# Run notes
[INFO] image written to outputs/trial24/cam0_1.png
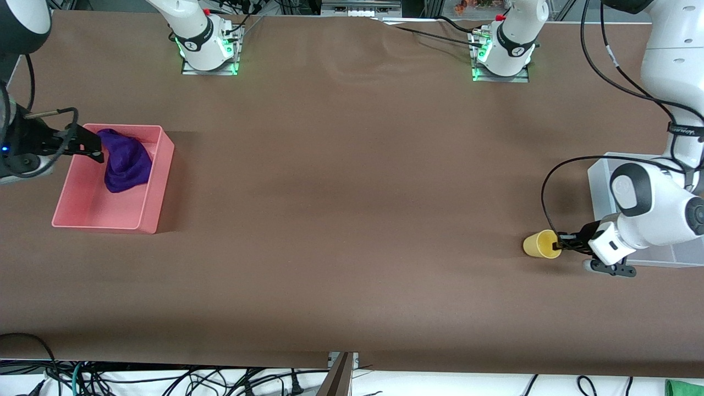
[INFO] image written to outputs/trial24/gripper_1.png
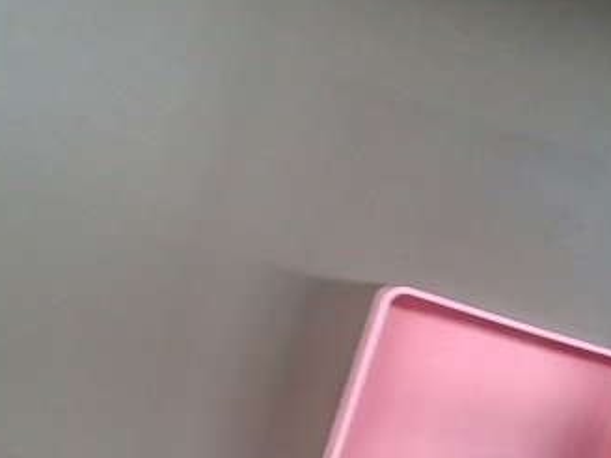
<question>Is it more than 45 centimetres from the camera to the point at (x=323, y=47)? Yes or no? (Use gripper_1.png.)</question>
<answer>yes</answer>
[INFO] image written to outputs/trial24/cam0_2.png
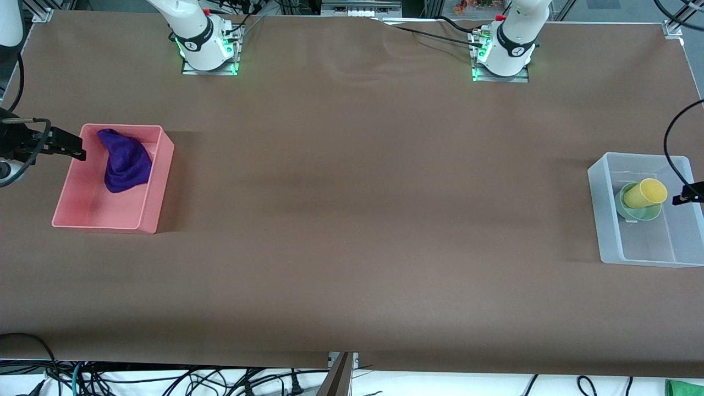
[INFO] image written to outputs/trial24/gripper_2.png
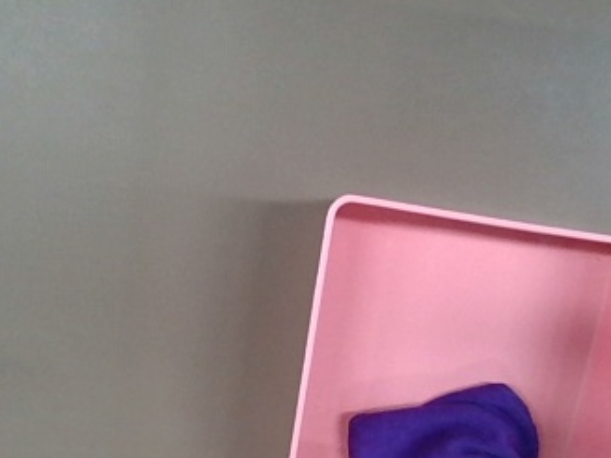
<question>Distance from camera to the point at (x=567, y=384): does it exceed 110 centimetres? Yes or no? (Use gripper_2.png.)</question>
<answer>no</answer>
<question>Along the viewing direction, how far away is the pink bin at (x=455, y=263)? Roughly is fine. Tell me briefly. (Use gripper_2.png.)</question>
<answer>Close to 55 centimetres.</answer>
